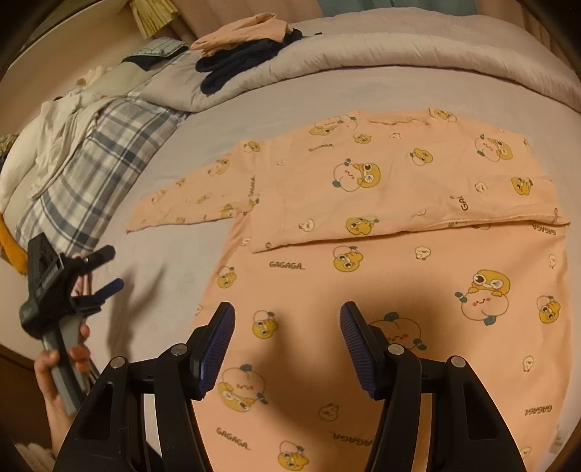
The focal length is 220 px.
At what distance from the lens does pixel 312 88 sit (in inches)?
14.29

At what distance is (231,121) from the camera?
421mm

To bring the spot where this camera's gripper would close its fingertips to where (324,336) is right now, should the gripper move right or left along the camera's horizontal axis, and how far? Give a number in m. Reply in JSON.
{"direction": "right", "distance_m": 0.023}

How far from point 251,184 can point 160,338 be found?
8.46 inches

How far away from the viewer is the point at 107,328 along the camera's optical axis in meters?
0.270

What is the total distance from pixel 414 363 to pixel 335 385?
0.253 feet

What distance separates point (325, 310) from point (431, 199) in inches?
4.70

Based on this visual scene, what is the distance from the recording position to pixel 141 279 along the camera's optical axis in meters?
0.281

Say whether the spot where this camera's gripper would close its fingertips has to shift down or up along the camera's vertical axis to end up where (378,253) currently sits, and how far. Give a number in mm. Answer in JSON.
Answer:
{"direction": "up", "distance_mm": 33}

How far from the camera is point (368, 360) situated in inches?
2.80

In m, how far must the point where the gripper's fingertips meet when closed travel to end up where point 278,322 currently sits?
0.042

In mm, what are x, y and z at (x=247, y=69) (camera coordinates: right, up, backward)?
(-114, 483, -451)

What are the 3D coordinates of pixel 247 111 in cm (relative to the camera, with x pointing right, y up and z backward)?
(-9.2, 29.9, -41.7)

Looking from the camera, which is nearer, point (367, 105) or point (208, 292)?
point (208, 292)

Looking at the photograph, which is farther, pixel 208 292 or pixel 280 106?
pixel 280 106

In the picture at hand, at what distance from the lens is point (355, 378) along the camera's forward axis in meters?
0.121

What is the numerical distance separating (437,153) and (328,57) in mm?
371

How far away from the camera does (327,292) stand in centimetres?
16.3

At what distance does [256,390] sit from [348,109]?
0.353 metres

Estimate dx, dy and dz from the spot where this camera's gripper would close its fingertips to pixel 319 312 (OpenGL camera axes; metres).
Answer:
(0.020, -0.009, -0.028)

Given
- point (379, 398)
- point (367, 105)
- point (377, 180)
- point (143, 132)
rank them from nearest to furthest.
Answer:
point (379, 398) < point (377, 180) < point (367, 105) < point (143, 132)

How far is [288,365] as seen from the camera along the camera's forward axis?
14.3 cm

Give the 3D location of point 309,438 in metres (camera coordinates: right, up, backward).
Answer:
(0.013, -0.125, -0.108)

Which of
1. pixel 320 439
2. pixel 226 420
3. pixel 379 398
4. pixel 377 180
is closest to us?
pixel 379 398

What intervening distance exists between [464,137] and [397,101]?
12.5cm

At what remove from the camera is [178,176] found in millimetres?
389
